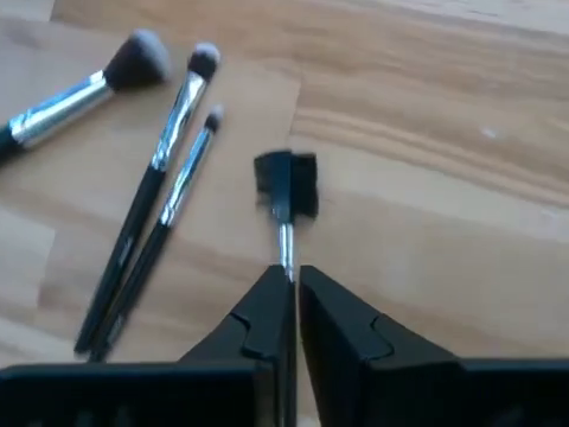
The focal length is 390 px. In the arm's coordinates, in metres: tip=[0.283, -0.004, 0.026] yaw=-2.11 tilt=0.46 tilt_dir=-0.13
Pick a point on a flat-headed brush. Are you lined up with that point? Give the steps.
Flat-headed brush: pixel (287, 203)
Going straight down, the gripper lands at: (308, 268)
Offset right in the image ~ -0.008 m
Offset up in the image ~ 0.025 m
Image right, in the arm's axes = (cos(yaw), sin(yaw)) = (cos(-2.11), sin(-2.11)) = (-0.513, -0.858)
Image up, in the arm's axes = (-sin(yaw), cos(yaw)) = (0.858, -0.513)
Move = offset right * image right + offset up * image up = -0.008 * (-0.513, -0.858) + 0.025 * (0.858, -0.513) = (0.026, -0.006) m
Target = tip + move = (0.283, -0.004) + (0.026, -0.006) = (0.309, -0.010) m
Length of the move = sqrt(0.026**2 + (-0.006)**2) = 0.027 m
Lined up (within 0.02 m)? 0.027 >= 0.02, so no
